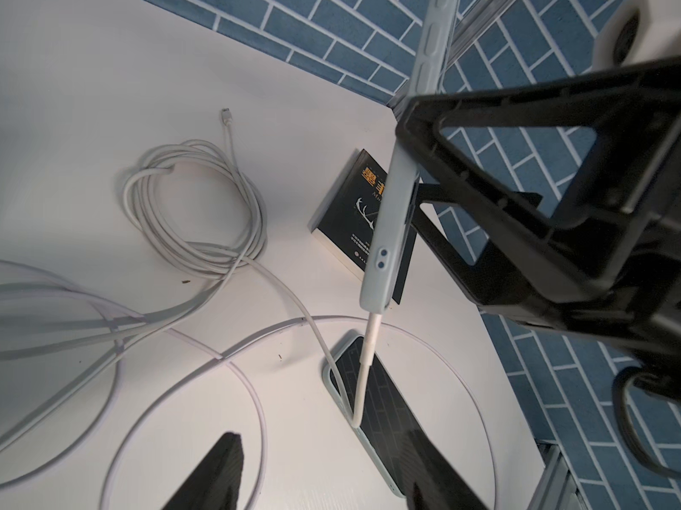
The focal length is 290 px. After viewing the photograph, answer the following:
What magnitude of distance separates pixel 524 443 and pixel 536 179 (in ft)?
1.391

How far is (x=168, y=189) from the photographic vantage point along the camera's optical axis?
0.250 metres

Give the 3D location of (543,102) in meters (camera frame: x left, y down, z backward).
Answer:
(-0.058, -0.041, -0.088)

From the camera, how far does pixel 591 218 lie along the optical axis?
3.08 inches

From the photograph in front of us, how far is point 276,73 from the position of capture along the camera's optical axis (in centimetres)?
42.6

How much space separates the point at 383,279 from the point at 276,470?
0.201 metres

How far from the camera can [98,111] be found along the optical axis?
0.237m

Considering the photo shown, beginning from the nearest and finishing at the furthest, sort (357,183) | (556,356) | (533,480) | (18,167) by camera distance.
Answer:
(18,167) < (357,183) < (533,480) < (556,356)

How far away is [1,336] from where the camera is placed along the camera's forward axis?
0.153 meters

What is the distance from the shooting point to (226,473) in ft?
0.240

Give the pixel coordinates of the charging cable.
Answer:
[371, 342]

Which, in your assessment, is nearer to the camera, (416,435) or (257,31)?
(416,435)

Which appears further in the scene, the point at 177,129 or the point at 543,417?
the point at 543,417

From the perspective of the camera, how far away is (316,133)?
42.8 cm

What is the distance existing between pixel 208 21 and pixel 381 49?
0.301 metres

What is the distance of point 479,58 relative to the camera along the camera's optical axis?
56.5 cm

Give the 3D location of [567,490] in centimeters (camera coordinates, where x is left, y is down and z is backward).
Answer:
(-38.5, 37.5, -49.1)

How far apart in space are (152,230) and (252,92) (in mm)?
235
